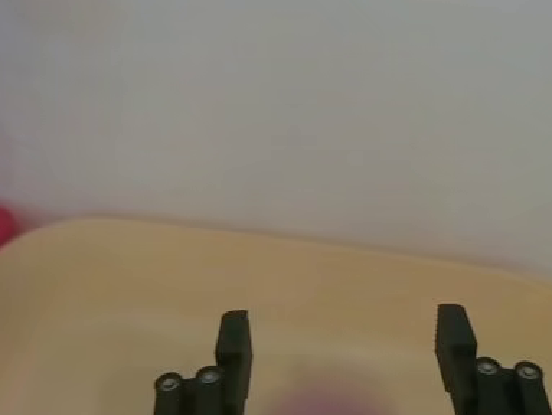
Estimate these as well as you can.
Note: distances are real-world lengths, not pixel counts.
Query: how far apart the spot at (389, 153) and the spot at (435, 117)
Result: The distance of the spot at (389, 153) from the spot at (435, 117) is about 1.3 inches.
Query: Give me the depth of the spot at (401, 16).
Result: The estimated depth of the spot at (401, 16) from the camera is 10.4 inches.
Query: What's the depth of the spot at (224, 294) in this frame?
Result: From where the picture was taken, the spot at (224, 294) is about 14.2 inches away.
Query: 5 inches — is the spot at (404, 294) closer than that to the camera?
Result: No
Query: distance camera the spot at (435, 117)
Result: The camera sees the spot at (435, 117) at a depth of 11.5 inches.
